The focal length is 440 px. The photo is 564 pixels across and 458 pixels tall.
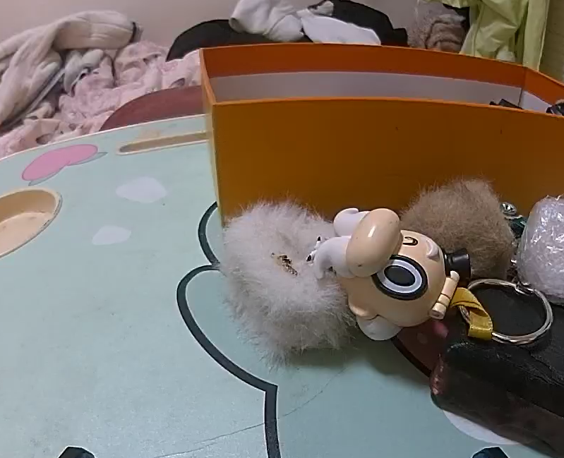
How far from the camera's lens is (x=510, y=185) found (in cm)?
17.6

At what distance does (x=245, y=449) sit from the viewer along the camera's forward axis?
108mm

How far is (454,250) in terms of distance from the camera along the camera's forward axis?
0.125 metres

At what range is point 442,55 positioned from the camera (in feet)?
0.866

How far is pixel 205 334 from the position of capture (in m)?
0.144

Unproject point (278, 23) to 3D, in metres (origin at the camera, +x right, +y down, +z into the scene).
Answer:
(-0.009, -0.534, 1.034)

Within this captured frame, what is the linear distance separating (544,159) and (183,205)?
0.174 metres

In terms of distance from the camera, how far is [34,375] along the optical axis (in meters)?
0.128

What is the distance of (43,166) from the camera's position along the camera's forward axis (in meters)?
0.275

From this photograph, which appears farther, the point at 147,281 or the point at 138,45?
the point at 138,45

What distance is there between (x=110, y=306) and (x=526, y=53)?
1020mm

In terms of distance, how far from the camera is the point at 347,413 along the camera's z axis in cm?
11.8

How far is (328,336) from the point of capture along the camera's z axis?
13.1 cm

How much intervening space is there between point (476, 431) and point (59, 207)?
227 mm

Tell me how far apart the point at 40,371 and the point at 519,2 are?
3.640ft

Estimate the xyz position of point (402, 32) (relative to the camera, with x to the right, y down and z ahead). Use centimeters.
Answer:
(34.7, -60.3, 117.5)

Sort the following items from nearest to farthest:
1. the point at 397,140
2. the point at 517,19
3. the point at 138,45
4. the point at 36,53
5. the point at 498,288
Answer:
the point at 498,288 < the point at 397,140 < the point at 517,19 < the point at 36,53 < the point at 138,45

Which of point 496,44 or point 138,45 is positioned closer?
point 496,44

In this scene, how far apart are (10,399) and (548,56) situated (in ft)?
4.037

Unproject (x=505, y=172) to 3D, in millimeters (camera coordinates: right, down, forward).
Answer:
(96, -29, 172)

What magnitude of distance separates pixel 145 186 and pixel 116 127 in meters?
0.141

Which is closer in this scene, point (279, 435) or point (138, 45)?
point (279, 435)

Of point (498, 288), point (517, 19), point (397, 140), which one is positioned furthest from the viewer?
point (517, 19)
